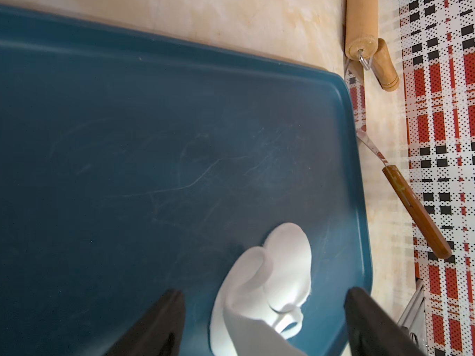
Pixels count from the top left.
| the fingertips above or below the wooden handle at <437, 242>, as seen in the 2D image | below |
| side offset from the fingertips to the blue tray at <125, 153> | 6.4 centimeters to the left |
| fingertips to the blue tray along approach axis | 3.9 centimeters |
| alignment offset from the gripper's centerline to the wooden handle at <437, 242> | 19.3 centimeters to the right / 9.7 centimeters down |
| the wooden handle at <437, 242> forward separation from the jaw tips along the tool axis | 13.5 centimeters |
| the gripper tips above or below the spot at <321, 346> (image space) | above |
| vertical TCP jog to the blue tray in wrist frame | 4.5 centimeters up |
